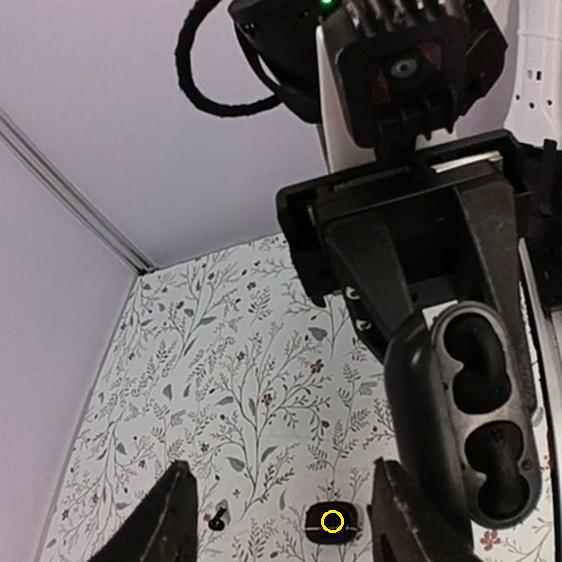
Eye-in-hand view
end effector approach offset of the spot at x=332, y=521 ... 17.0 centimeters
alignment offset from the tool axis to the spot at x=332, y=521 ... right by 4.6 centimeters; down by 30.9 centimeters
